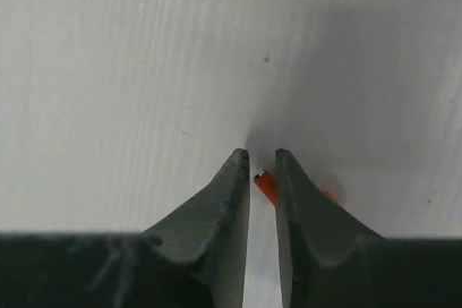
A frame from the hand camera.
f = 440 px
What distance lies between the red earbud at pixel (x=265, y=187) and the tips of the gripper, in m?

0.012 m.

